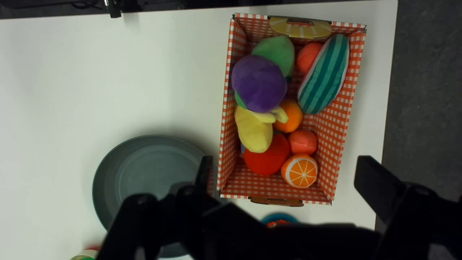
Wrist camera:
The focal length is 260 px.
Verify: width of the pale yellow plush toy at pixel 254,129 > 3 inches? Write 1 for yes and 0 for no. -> 0
